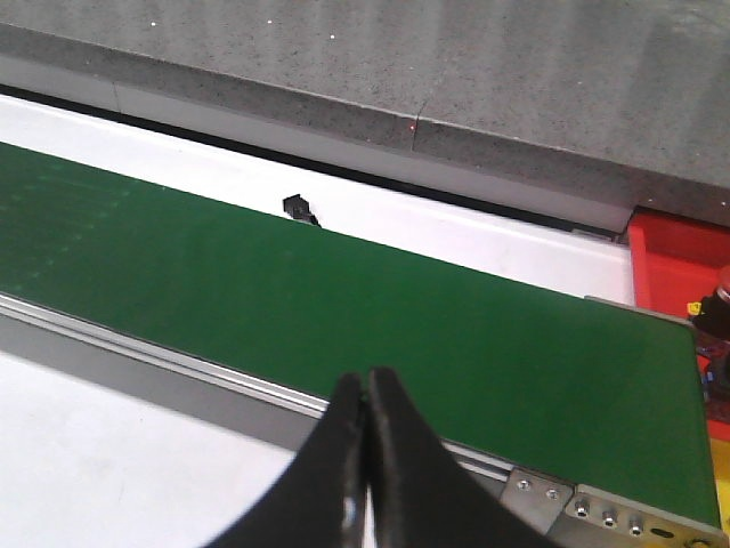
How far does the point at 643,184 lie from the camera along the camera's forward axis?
20.45 inches

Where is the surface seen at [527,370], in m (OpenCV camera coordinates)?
(0.106, 0.070, 0.360)

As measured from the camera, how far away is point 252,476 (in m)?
0.37

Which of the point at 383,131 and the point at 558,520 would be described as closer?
the point at 558,520

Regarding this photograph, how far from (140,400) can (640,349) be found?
0.35m

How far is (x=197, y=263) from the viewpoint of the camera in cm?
40.9

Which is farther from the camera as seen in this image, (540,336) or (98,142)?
(98,142)

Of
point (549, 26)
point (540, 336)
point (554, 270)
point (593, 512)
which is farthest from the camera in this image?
point (549, 26)

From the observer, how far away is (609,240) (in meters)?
0.58

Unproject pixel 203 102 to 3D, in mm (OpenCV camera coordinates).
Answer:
(-173, -174, 619)

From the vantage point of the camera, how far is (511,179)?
575 mm

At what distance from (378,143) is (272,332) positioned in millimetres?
281

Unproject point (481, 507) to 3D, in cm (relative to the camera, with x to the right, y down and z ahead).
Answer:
(1.4, 2.9, 6.7)

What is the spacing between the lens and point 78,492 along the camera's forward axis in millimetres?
349

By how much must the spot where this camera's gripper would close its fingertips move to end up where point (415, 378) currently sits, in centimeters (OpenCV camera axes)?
(3.0, 4.1, 23.1)

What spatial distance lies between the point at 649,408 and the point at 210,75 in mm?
501

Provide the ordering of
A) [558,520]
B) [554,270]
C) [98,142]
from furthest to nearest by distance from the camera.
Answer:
[98,142]
[554,270]
[558,520]

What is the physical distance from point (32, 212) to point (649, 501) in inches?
18.10

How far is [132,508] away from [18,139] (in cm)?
47.5

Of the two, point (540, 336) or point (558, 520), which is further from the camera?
point (540, 336)

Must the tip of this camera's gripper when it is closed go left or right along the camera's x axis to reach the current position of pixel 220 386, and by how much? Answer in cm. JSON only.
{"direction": "left", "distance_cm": 9.1}

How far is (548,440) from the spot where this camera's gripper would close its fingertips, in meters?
0.24

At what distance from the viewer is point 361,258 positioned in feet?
1.40

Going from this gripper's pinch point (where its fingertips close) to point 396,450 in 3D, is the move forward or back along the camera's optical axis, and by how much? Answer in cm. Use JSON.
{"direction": "back", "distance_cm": 3.5}

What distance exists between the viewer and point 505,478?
31.8 cm

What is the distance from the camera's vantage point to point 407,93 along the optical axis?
58.5cm

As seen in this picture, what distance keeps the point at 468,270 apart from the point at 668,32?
0.60 m
